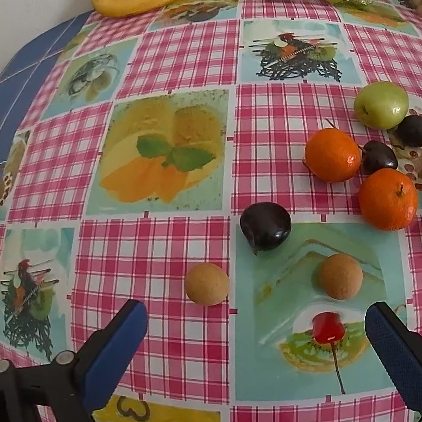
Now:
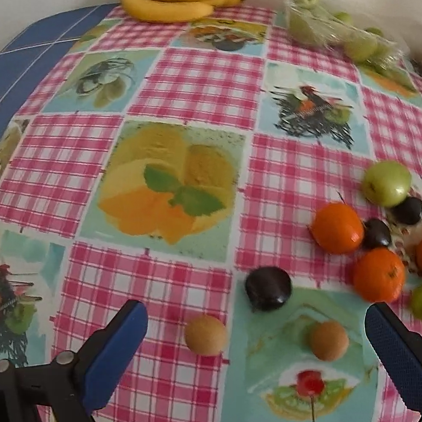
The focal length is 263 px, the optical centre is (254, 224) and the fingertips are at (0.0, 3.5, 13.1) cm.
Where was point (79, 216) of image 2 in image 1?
[83, 197]
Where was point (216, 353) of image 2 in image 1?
[222, 303]
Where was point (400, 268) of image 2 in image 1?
[408, 185]
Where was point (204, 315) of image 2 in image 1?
[206, 265]
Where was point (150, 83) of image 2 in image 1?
[133, 67]
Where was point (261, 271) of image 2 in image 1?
[253, 207]
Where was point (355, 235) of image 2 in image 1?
[350, 157]
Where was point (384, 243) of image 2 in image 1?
[389, 165]
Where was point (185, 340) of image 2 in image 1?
[190, 294]
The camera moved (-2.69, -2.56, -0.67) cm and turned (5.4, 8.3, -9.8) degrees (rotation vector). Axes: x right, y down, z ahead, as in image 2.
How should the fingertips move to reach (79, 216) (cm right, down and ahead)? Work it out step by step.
Same point in image 1: (83, 197)
Lens distortion: noticeable, but triangulation still works here
Corrected for the turn = (83, 197) rotated by (-5.4, -8.3, 9.8) degrees = (31, 185)
Shift in x = 31 - 79 = -48 px
Pixels from centre = 31 - 254 = -223 px
Depth = (focal length · move right - pixels from centre · move ahead) / shift = (263 · (-2.69) - (-223) · (-0.67)) / (-48) = (-707.47 - 149.41) / (-48) = -856.88 / (-48) = 17.9 cm
Right of the camera ≈ -14.2 cm
Down from the camera ≈ -0.7 cm
Offset = (right, down, depth) - fingertips = (-14.2, -0.7, 17.9) - (0.0, 3.5, 13.1) = (-14.2, -4.2, 4.8) cm
Between the fingers? no
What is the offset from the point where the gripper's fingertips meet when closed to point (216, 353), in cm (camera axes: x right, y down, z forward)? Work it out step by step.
Same point in image 1: (222, 303)
Lens distortion: noticeable, but triangulation still works here
Corrected for the turn = (222, 303) rotated by (-5.4, -8.3, 9.8) degrees = (164, 323)
Shift in x = 164 - 216 = -52 px
Pixels from centre = 164 - 254 = -90 px
Depth = (focal length · move right - pixels from centre · move ahead) / shift = (263 · (-2.69) - (-90) · (-0.67)) / (-52) = (-707.47 - 60.3) / (-52) = -767.77 / (-52) = 14.8 cm
Right of the camera ≈ -2.3 cm
Down from the camera ≈ 8.0 cm
Offset = (right, down, depth) - fingertips = (-2.3, 8.0, 14.8) - (0.0, 3.5, 13.1) = (-2.3, 4.5, 1.7) cm
Between the fingers? no
